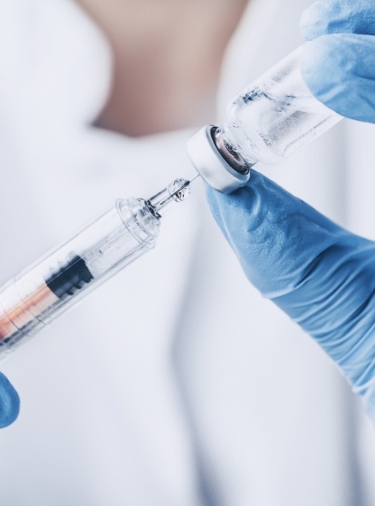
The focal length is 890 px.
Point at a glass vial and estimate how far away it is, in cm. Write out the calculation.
Position in the image: (261, 125)
Edge pixels: (201, 173), (308, 89)
Apparent span = sqrt((308 - 201)^2 + (173 - 89)^2) = 136 px
True span: about 3.6 cm
Depth = focal length * true span / apparent span = 890 * 3.6 / 136 = 23.6 cm
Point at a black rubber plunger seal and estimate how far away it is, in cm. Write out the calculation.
Position in the image: (69, 278)
Edge pixels: (52, 291), (86, 266)
Apparent span = sqrt((86 - 52)^2 + (291 - 266)^2) = 42 px
True span: about 1.2 cm
Depth = focal length * true span / apparent span = 890 * 1.2 / 42 = 25.4 cm
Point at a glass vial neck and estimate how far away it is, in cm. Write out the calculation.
Position in the image: (232, 149)
Edge pixels: (216, 128), (248, 173)
Apparent span = sqrt((248 - 216)^2 + (173 - 128)^2) = 55 px
True span: about 1.5 cm
Depth = focal length * true span / apparent span = 890 * 1.5 / 55 = 24.3 cm
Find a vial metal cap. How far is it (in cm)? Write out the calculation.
Position in the image: (213, 162)
Edge pixels: (193, 135), (234, 189)
Apparent span = sqrt((234 - 193)^2 + (189 - 135)^2) = 68 px
True span: about 1.8 cm
Depth = focal length * true span / apparent span = 890 * 1.8 / 68 = 23.6 cm
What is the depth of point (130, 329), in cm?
32.6
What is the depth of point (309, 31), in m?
0.25
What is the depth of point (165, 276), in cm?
32.5
